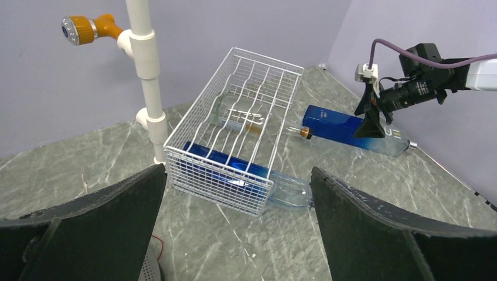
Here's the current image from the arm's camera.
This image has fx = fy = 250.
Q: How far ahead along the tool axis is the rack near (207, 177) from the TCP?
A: about 0.165 m
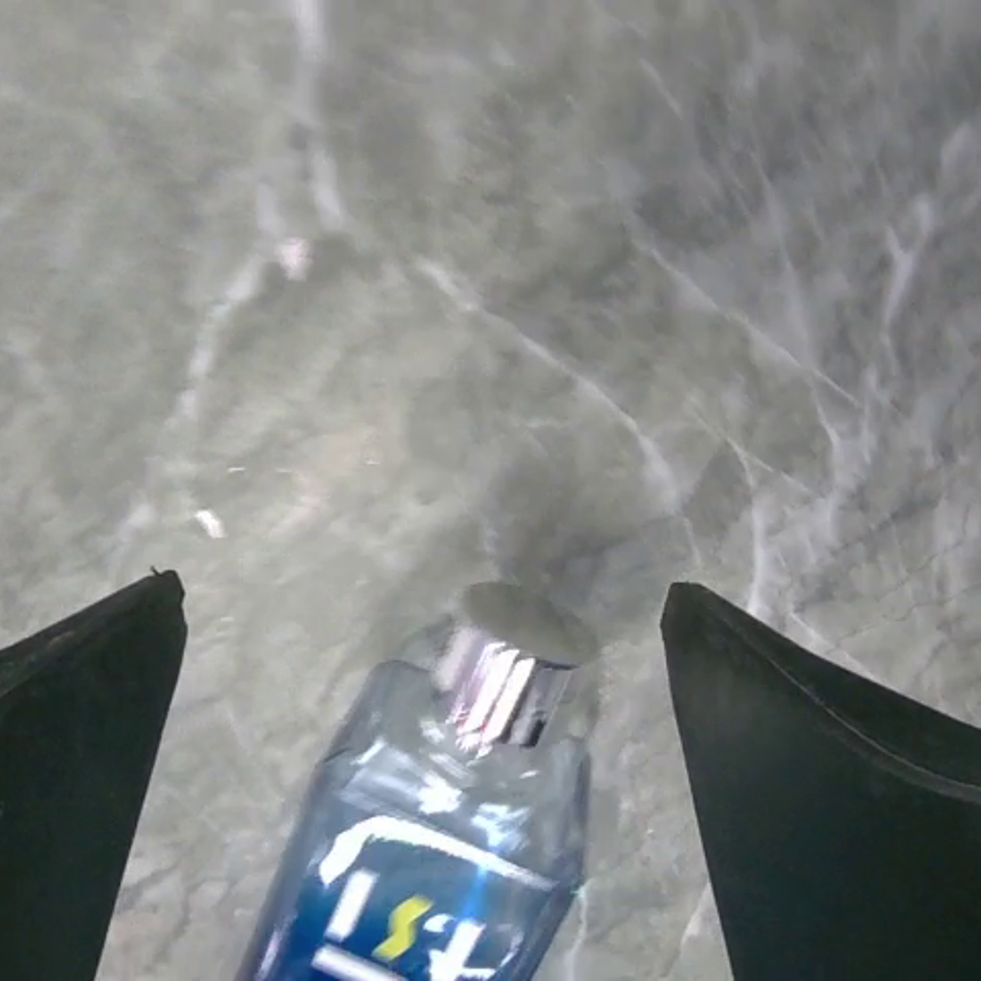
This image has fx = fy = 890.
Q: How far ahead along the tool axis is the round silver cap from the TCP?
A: about 0.006 m
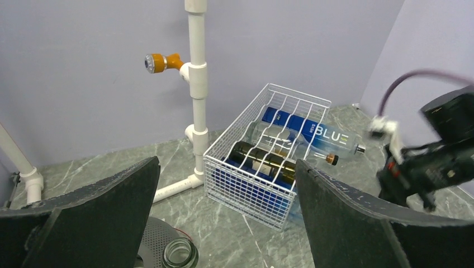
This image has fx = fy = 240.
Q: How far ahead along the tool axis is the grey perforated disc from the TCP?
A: about 0.062 m
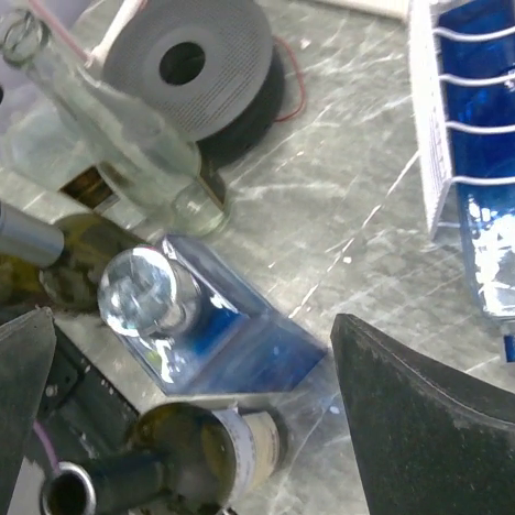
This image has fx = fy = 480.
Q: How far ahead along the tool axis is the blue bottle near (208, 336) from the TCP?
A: about 0.028 m
